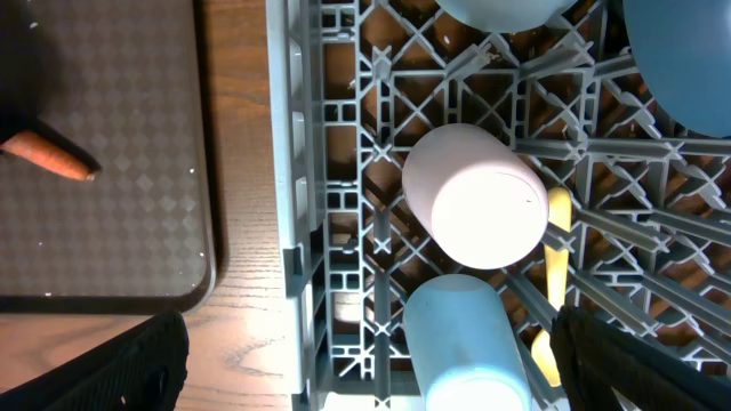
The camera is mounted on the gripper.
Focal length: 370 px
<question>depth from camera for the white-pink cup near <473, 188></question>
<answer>About 7in.</answer>
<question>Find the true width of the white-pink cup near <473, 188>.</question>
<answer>It's about 2in across.</answer>
